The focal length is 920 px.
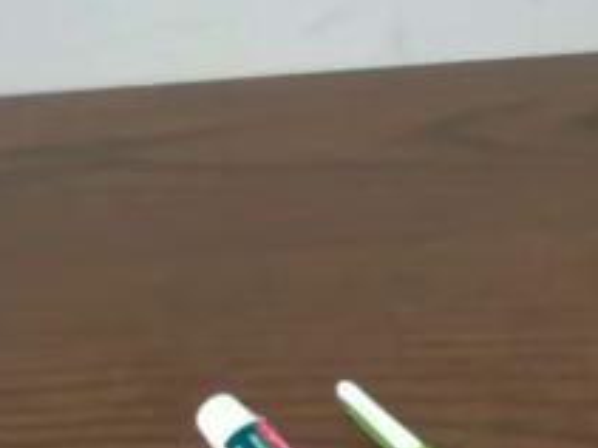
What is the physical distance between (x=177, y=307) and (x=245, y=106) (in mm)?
205

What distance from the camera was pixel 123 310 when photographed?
0.438m

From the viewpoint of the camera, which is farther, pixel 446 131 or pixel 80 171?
pixel 80 171

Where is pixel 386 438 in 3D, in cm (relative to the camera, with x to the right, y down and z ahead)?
(3.1, 7.5, 32.5)

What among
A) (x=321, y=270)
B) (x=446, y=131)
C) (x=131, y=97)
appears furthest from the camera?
(x=131, y=97)

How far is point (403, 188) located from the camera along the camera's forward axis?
48.4 cm

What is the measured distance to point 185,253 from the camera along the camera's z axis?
469 mm

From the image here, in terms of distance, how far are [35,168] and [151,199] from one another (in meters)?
0.093

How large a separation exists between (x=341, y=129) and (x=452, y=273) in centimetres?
16.7

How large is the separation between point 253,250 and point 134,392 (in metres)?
0.100

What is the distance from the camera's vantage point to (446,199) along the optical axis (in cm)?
46.5

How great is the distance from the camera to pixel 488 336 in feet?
1.217

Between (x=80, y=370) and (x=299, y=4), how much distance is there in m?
0.292

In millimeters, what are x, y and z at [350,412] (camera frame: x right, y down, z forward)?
(20, 71, 350)

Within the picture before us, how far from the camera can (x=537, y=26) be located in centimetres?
58.0

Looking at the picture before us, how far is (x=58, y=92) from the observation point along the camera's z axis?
669 millimetres

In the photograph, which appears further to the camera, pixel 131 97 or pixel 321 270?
pixel 131 97

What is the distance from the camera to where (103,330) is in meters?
0.428

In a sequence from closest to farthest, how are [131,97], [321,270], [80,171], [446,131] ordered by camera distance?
[321,270]
[446,131]
[80,171]
[131,97]

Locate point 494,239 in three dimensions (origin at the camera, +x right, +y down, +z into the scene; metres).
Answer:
(0.092, 0.007, 0.427)

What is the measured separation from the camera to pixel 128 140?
0.586 metres

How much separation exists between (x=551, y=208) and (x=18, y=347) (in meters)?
0.246

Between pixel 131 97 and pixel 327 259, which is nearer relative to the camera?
pixel 327 259
